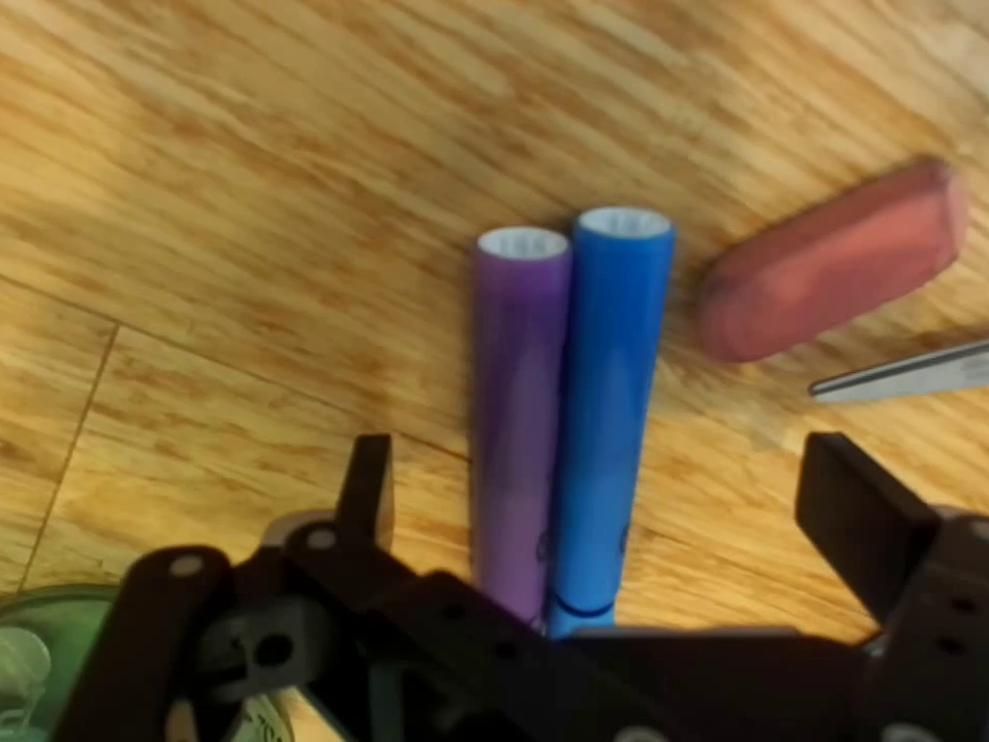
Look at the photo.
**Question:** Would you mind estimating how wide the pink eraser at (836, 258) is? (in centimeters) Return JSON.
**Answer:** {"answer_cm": 2.2}

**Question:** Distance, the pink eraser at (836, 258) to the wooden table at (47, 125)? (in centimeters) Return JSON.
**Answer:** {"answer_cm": 14.0}

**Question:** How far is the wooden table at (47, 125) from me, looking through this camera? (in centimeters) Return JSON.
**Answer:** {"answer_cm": 12.7}

